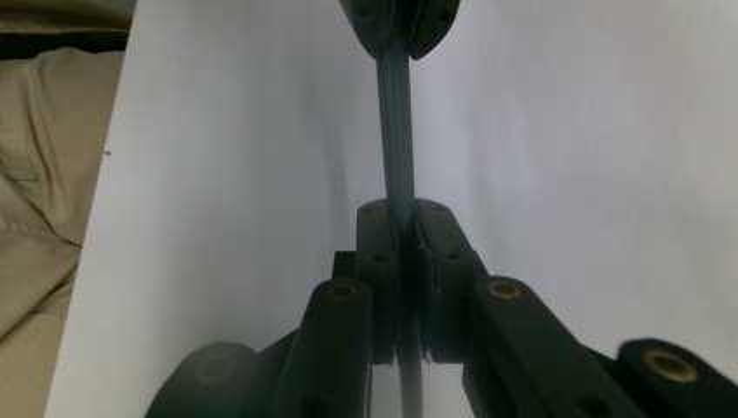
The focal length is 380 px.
[request] What's the distance from my viewpoint to pixel 32,119 (centimeters)?
[reply] around 25.9 centimetres
[request] Checking: how far is pixel 249,291 from pixel 288,319 (centimeters)?
[reply] around 1.9 centimetres
[request] What's the camera's distance to pixel 305,202 (centimeters)?
[reply] around 16.1 centimetres
[request] nearer the camera? pixel 521,93 or pixel 249,291
[reply] pixel 249,291
[request] What is the distance between the camera and pixel 418,133 (centimeters)?
[reply] around 17.2 centimetres
